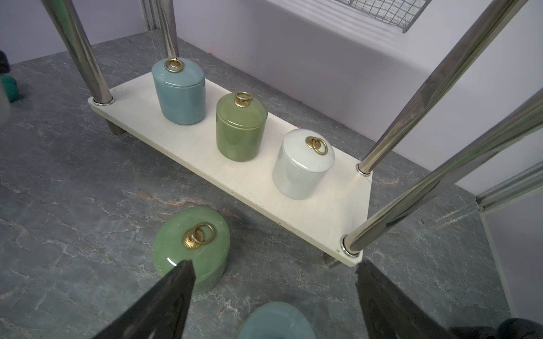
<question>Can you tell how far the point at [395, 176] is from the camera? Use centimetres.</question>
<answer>49.6 centimetres</answer>
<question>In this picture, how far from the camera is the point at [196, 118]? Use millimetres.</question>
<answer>336 millimetres</answer>
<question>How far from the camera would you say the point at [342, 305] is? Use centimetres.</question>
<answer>28.9 centimetres</answer>
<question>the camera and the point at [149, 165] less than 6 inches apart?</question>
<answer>no</answer>
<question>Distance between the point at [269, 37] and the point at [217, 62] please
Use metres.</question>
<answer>0.194 metres</answer>
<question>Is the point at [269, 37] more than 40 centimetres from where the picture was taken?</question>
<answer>yes</answer>
